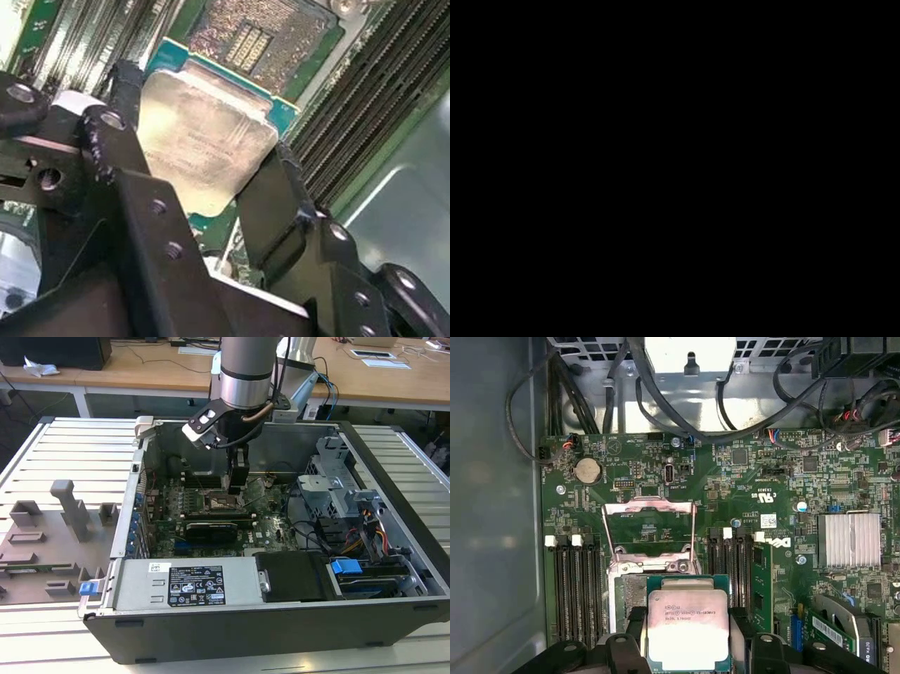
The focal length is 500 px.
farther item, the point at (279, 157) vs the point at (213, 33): The point at (213, 33).
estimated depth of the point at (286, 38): 21 centimetres.
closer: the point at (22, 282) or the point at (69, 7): The point at (69, 7).
